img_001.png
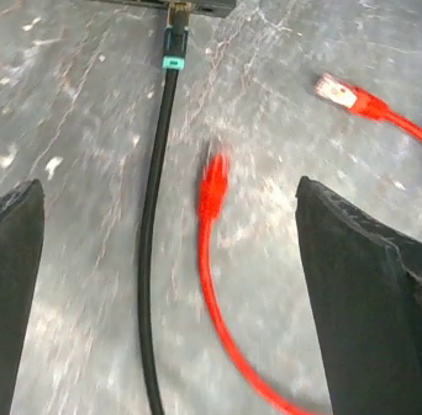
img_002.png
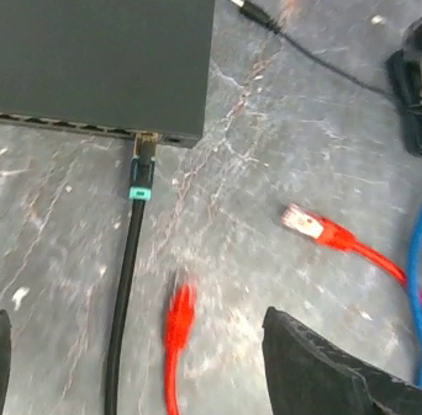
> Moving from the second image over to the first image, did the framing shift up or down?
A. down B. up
A
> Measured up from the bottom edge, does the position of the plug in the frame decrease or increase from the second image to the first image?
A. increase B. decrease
A
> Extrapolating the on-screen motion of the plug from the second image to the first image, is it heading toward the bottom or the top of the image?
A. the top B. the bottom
A
